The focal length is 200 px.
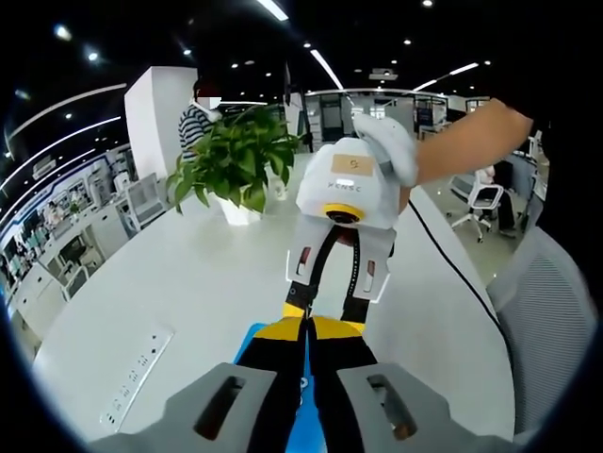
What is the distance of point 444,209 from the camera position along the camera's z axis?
2057 millimetres

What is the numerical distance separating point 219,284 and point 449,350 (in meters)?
0.44

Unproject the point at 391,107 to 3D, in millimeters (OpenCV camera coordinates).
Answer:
(2541, -3548, 4724)

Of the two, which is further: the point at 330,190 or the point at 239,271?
the point at 239,271

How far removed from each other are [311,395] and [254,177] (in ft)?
1.55

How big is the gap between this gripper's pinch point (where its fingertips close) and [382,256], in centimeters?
8.4

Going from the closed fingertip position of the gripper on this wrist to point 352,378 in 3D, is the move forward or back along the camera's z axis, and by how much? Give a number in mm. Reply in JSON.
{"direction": "back", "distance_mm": 67}

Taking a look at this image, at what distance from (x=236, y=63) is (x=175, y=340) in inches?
188.43

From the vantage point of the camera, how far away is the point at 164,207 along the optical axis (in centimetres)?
193.6

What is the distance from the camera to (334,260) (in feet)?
1.35

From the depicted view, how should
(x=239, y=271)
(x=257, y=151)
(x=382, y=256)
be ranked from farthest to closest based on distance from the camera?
(x=257, y=151) → (x=239, y=271) → (x=382, y=256)

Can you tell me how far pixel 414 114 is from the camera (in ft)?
15.06

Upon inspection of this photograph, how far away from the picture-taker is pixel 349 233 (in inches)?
7.01

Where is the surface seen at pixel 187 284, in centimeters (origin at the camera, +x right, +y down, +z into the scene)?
(-26.9, 13.1, 38.5)

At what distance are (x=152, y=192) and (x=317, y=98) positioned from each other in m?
5.29

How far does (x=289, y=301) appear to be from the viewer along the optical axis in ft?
0.57

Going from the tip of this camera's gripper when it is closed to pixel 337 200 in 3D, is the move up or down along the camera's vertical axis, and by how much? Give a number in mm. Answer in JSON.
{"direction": "up", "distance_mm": 74}

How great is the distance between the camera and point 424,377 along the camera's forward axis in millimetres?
169

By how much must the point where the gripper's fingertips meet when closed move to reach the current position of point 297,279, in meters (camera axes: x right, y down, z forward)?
(-0.011, -0.011, 0.060)

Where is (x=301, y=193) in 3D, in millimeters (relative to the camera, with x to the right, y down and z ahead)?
(-2, -22, 131)

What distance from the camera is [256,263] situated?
433 millimetres

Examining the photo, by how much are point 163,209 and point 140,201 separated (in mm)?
317

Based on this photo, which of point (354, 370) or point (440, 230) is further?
point (440, 230)

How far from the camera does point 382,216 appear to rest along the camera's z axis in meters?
0.13

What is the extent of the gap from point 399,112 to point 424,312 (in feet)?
20.52

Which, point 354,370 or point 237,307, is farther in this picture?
point 237,307

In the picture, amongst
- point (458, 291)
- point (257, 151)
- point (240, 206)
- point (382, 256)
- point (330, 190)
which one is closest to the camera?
point (330, 190)
